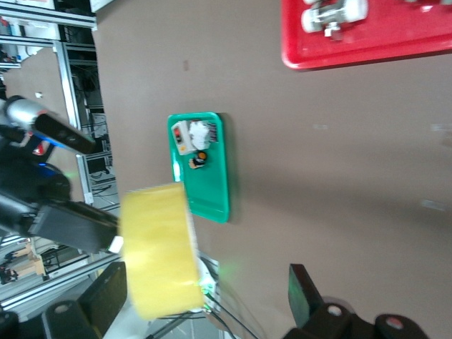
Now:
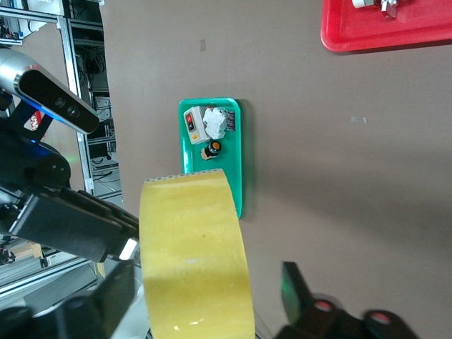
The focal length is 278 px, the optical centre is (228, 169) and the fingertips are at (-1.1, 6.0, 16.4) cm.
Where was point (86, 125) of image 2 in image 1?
[83, 149]
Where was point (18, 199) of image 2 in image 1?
[34, 209]
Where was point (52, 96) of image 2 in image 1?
[56, 130]
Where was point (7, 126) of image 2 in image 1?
[22, 154]
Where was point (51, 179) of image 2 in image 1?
[58, 194]
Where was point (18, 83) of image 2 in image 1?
[34, 124]
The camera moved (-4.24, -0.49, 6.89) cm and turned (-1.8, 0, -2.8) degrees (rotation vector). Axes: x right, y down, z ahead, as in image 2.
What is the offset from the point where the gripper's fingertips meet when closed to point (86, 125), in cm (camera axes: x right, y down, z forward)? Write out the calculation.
Same point in image 1: (83, 149)
Lens distortion: small
With the camera's turn undone = (83, 149) rotated by (1.8, 0, 2.8) degrees = (84, 133)
Disparity in y = 133 - 125 = 8 px, too small to triangulate
Depth by eye ≈ 24.2 cm
Right of the camera = (x - centre x) × depth / focal length = (86 - 228) × 24.2 / 278 = -12.4 cm
Down from the camera = (y - centre y) × depth / focal length = (125 - 169) × 24.2 / 278 = -3.8 cm
Offset = (right, down, depth) - fingertips = (-12.4, -3.8, 24.2) - (-1.1, 6.0, 16.4) = (-11.3, -9.8, 7.8) cm
Between the fingers? no
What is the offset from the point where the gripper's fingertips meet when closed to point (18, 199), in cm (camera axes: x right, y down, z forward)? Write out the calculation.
Same point in image 1: (34, 209)
Lens distortion: small, but there's too little parallax to triangulate reliably
Depth by eye ≈ 22.0 cm
Right of the camera ≈ -16.8 cm
Down from the camera ≈ 2.4 cm
Offset = (right, down, depth) - fingertips = (-16.8, 2.4, 22.0) - (-1.1, 6.0, 16.4) = (-15.7, -3.6, 5.6) cm
Between the fingers? no
